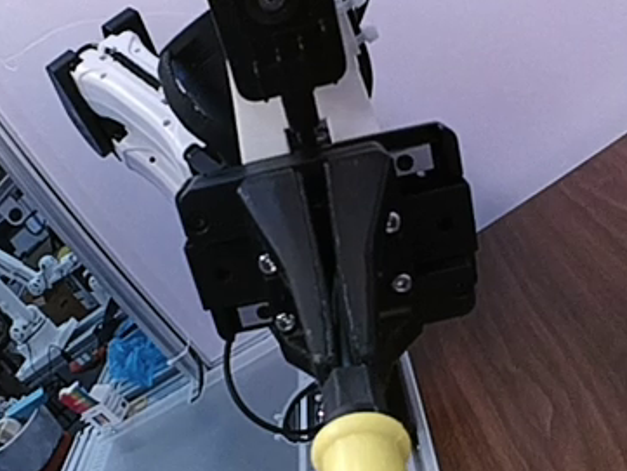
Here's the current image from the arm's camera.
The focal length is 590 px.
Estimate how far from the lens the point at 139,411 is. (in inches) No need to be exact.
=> 32
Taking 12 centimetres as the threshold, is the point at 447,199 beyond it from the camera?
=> Yes
